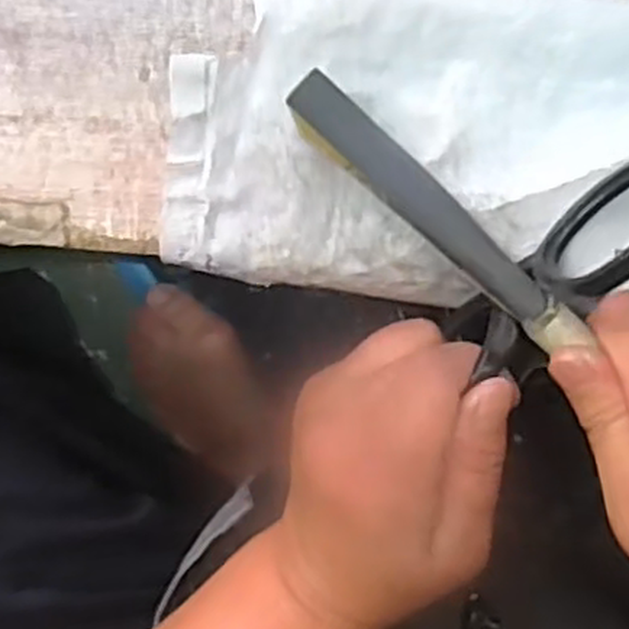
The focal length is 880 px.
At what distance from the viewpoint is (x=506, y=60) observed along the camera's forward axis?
278 millimetres

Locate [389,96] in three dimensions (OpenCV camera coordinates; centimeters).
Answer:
(2.4, -7.2, 28.4)

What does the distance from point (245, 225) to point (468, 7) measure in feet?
0.329

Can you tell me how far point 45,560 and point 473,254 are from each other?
0.624 feet

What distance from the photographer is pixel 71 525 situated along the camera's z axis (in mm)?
339

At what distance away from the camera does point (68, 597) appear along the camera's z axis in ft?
1.093

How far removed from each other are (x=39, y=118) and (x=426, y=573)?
0.194m

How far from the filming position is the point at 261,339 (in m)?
0.621

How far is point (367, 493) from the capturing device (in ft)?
0.879

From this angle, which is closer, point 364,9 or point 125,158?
point 364,9

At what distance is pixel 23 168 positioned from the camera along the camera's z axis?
11.65 inches

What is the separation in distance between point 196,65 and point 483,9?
0.302ft

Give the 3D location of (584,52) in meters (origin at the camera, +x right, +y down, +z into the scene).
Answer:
(0.087, -0.085, 0.278)

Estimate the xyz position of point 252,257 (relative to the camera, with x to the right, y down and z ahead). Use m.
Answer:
(-0.021, -0.020, 0.297)

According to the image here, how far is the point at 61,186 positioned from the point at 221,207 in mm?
57

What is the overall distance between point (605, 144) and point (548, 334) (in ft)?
0.217

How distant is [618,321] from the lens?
10.58 inches

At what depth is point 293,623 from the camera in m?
0.307

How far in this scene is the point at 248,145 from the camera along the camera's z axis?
28.3 centimetres
